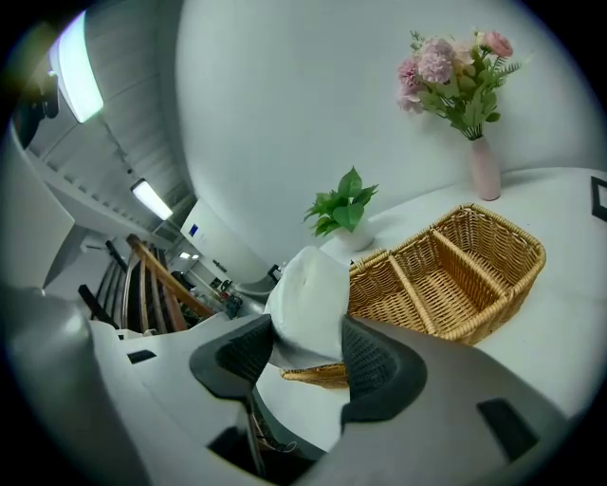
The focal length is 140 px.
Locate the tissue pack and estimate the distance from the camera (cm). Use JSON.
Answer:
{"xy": [307, 302], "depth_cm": 9.5}

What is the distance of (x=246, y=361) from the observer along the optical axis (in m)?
0.062

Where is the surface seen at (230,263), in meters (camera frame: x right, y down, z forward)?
(-1.507, 0.381, 2.677)

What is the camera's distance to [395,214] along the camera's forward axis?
0.386m

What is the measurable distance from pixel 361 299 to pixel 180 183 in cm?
319.5

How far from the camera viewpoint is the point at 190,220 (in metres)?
2.297

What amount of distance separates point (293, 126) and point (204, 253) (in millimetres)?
3071

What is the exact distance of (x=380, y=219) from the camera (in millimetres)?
429

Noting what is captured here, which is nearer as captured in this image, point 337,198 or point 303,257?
point 303,257

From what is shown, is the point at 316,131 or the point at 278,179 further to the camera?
the point at 278,179

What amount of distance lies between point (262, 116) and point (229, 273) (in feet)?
9.802

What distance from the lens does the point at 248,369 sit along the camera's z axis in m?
0.063

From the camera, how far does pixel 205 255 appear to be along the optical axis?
263.2 cm

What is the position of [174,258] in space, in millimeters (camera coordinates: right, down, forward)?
(-3673, 395, 3152)

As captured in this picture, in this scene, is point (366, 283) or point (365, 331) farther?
point (366, 283)

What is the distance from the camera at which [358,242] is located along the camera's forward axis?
0.367 metres

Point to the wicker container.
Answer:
(454, 274)

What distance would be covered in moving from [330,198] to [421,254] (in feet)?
0.775

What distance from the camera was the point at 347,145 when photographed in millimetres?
377
